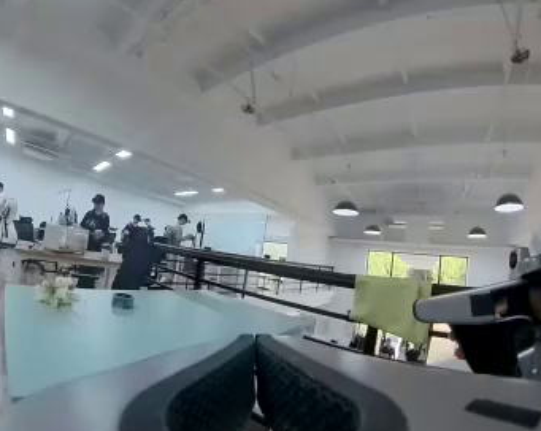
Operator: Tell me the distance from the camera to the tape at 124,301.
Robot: I'd estimate 2.6 feet.
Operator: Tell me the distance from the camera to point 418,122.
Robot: I'd estimate 13.0 feet.
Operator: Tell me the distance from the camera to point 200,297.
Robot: I'd estimate 4.4 feet.
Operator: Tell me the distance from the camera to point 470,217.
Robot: I'd estimate 18.8 feet.
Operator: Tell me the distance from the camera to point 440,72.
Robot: I'd estimate 9.0 feet.
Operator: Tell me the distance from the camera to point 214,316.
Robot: I'd estimate 3.3 feet.
